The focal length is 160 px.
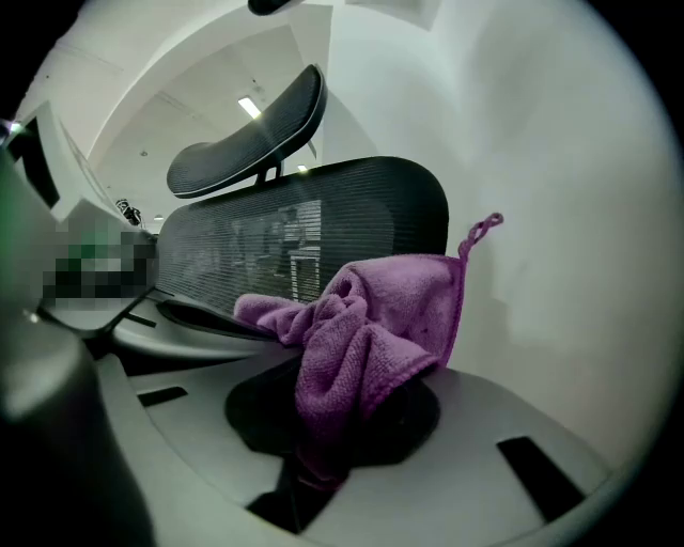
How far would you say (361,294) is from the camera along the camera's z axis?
0.101m

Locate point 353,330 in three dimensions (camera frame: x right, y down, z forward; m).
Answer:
(0.008, 0.034, 0.083)

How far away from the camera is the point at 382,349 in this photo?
6.8 cm

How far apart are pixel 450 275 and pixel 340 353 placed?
0.085 metres

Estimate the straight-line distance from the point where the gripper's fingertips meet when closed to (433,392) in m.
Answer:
0.074

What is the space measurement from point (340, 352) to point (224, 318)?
87mm

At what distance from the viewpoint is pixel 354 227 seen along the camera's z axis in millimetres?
149

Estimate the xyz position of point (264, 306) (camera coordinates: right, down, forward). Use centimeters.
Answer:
(-5.9, 3.0, 11.8)

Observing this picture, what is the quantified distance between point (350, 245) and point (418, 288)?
0.078m

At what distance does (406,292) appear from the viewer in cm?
9.2

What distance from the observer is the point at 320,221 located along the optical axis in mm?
159

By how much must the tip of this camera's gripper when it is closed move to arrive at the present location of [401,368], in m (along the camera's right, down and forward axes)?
(0.033, -0.010, -0.047)

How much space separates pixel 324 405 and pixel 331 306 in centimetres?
5.4

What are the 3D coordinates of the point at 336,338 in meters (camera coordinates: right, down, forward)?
(-0.002, 0.037, 0.079)

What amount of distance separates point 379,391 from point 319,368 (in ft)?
0.104

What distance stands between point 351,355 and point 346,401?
0.074 ft

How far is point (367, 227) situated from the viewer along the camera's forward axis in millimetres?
146

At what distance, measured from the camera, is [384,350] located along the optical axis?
0.067 meters

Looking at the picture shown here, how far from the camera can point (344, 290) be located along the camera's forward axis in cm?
10.7

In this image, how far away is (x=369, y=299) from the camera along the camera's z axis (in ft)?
0.326
